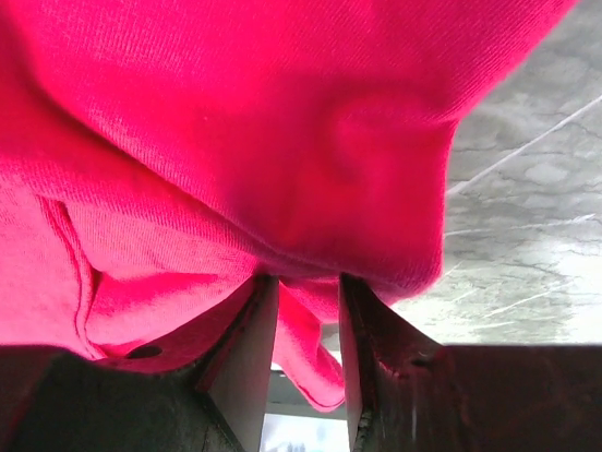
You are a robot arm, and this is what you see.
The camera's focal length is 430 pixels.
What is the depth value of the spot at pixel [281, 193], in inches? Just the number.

4

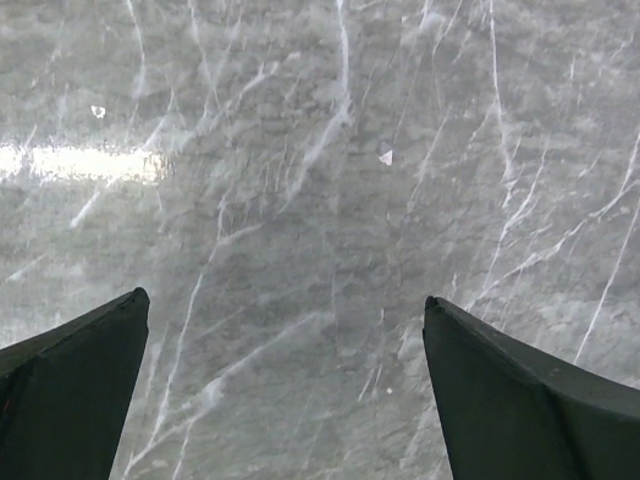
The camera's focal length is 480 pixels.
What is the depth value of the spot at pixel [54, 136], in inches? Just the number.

10

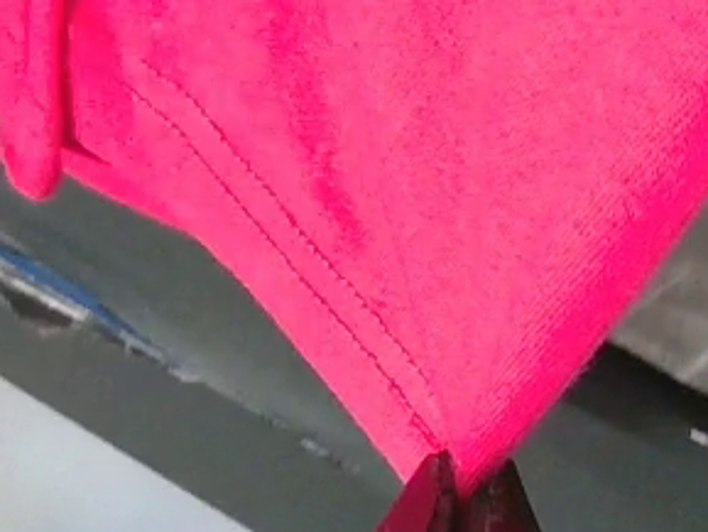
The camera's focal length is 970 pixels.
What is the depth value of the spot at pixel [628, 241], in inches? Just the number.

5

